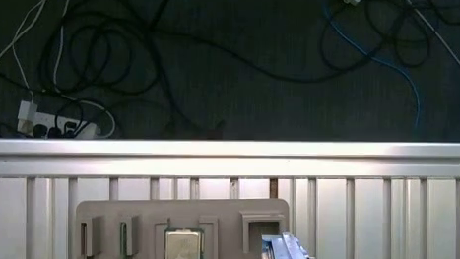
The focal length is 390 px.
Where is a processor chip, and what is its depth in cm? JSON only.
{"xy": [183, 243], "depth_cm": 36.9}
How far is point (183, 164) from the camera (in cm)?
38.9
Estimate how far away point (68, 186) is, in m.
0.380
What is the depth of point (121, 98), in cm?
118.6
